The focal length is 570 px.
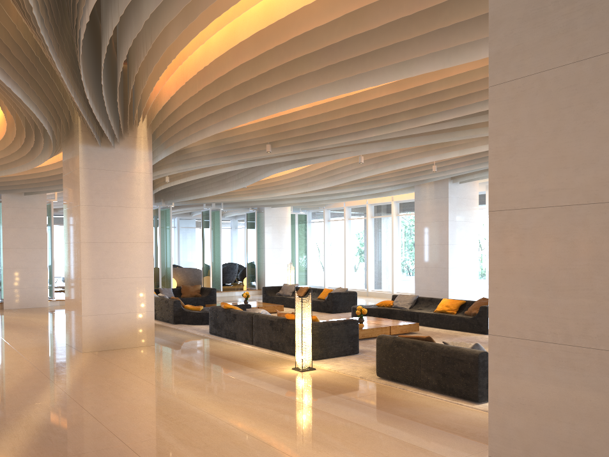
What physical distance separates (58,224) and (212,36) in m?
21.4

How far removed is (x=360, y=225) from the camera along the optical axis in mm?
22096

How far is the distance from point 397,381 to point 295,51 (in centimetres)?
411

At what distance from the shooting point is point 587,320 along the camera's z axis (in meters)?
2.40

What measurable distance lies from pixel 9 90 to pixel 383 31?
445 centimetres

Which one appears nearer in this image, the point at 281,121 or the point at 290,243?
the point at 281,121

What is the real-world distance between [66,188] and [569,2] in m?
9.72

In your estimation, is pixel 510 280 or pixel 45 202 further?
pixel 45 202

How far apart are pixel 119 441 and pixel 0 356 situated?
5486mm

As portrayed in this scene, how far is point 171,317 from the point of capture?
524 inches

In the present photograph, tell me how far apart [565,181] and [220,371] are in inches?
250

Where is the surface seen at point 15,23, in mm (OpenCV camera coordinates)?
(-2812, -1984, 5793)

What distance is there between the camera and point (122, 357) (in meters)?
9.16

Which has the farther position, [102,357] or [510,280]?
[102,357]

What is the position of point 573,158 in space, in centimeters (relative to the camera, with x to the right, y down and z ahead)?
(119, -31, 248)

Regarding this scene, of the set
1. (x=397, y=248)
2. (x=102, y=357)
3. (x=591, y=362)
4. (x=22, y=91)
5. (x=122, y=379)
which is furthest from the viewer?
(x=397, y=248)

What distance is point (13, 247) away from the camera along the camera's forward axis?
58.4 feet

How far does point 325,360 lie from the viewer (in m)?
8.63

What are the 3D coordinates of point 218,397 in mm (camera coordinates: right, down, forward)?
(-1004, 1962, 6521)

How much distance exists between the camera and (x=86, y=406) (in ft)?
20.4

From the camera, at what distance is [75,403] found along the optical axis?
249 inches

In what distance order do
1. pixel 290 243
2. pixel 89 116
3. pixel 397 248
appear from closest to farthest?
1. pixel 89 116
2. pixel 397 248
3. pixel 290 243

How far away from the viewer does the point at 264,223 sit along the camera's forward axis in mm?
22896
